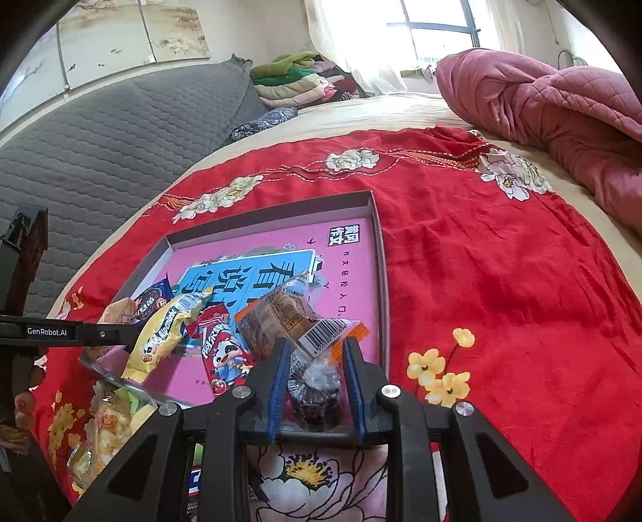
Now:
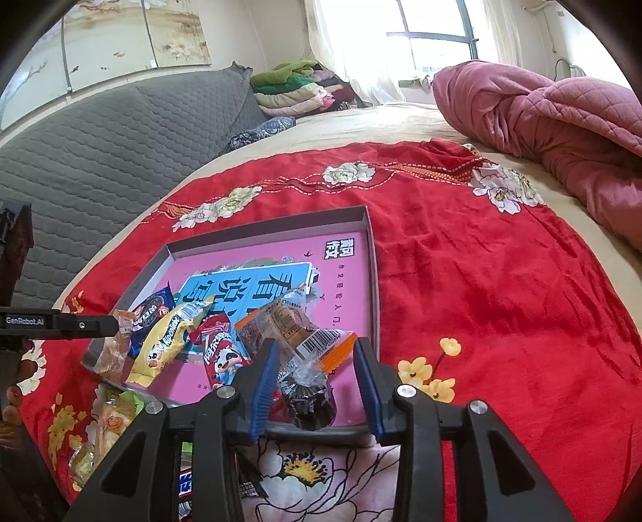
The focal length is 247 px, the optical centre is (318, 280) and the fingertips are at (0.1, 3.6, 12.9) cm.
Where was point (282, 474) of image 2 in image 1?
[283, 476]
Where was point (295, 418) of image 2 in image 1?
[302, 420]
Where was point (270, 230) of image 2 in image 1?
[271, 217]
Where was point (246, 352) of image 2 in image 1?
[246, 345]
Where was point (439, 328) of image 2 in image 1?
[452, 318]
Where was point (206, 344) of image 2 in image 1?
[204, 337]
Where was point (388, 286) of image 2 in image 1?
[396, 273]
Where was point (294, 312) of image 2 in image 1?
[296, 301]
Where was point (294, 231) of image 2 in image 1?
[296, 218]
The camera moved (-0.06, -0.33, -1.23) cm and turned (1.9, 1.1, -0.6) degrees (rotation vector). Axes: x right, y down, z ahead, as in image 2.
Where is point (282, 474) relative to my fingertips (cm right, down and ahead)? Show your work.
Same point in image 1: (283, 476)
Lens distortion: noticeable, but triangulation still works here
With the camera's turn undone = (283, 476) rotated by (-1.9, -1.1, 0.6) degrees = (275, 490)
Disparity in y = 490 - 474 = 16 px
Pixels from centre = 490 - 280 = 210 px
Depth = (focal length * move down - pixels from centre * move ahead) / disparity = (247 * (-0.33) - 210 * (-1.23)) / 16 = (-81.51 - (-258.3)) / 16 = 176.79 / 16 = 11.0 cm
Right of the camera: about -2.1 cm
Down from the camera: about 11.2 cm
Offset = (right, down, depth) - fingertips = (-2.1, 11.2, 11.0) - (0.1, 3.6, 12.9) = (-2.2, 7.6, -1.9) cm
Between the fingers? no
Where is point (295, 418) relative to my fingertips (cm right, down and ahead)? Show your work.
Same point in image 1: (302, 420)
Lens distortion: too large to triangulate
Estimated depth: about 11.3 cm
Right of the camera: about -1.2 cm
Down from the camera: about 7.1 cm
Offset = (right, down, depth) - fingertips = (-1.2, 7.1, 11.3) - (0.1, 3.6, 12.9) = (-1.3, 3.5, -1.6) cm
Between the fingers? no
